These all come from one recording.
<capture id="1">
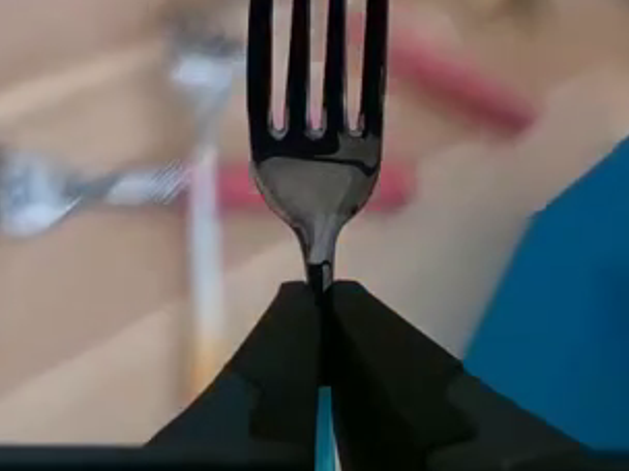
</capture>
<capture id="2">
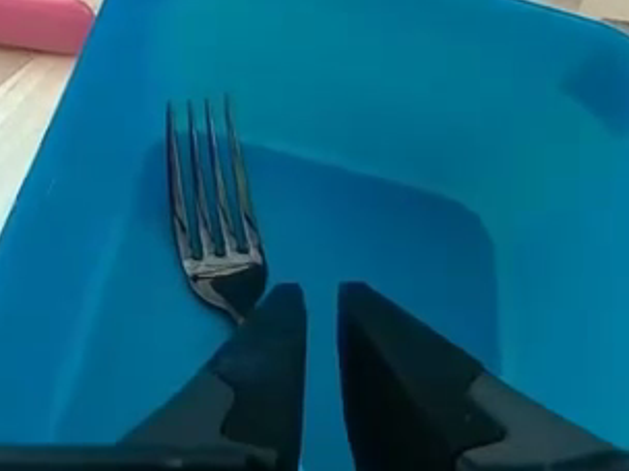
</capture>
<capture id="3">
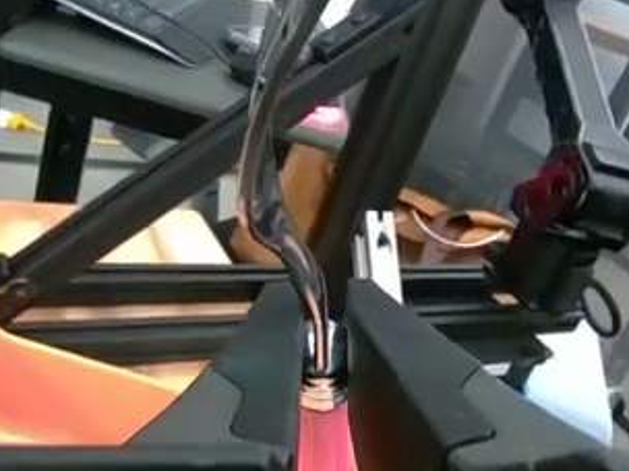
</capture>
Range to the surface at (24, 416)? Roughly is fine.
Approximately 0.31 m.
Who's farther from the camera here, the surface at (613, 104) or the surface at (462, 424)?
That's the surface at (613, 104).
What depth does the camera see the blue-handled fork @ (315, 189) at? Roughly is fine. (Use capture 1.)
Close to 0.11 m.
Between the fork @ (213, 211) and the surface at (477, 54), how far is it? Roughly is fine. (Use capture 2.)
Around 0.08 m.
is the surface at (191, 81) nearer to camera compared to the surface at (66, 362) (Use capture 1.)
Nope
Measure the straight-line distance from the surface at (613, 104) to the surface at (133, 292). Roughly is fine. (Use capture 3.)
0.73 m or so.
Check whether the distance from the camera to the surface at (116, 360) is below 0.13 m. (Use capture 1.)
Nope
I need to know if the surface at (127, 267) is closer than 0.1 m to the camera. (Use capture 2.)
Nope
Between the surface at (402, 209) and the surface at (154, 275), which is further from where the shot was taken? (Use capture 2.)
It would be the surface at (402, 209).
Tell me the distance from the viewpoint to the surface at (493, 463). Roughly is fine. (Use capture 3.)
Its depth is about 0.06 m.
